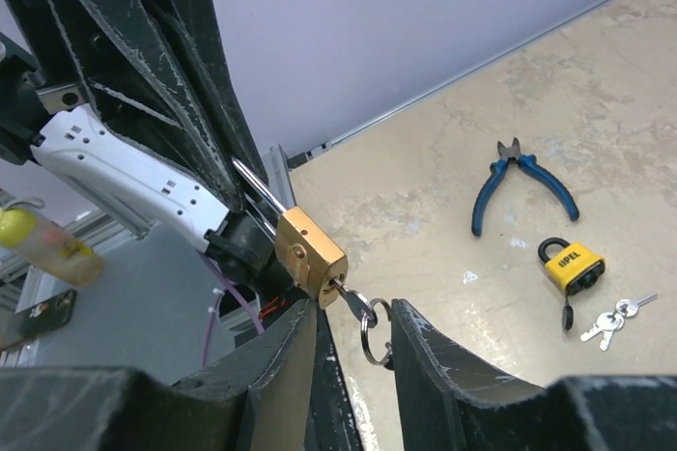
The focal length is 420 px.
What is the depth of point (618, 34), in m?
0.617
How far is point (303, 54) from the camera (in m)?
0.662
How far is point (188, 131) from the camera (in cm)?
15.1
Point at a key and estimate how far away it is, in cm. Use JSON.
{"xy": [627, 306], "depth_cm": 40.6}
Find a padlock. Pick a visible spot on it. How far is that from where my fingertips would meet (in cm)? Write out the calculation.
Where the fingertips would meet: pixel (351, 312), depth ≈ 14.8 cm
Padlock: pixel (576, 266), depth ≈ 42.0 cm
Ahead = object depth - fingertip depth = 42.0 - 14.8 = 27.2 cm
Right of the fingertips ≈ 22.2 cm
Down from the fingertips ≈ 0.3 cm
Total distance = sqrt(ahead^2 + right^2 + down^2) = sqrt(27.2^2 + 22.2^2 + 0.3^2) = 35.1 cm
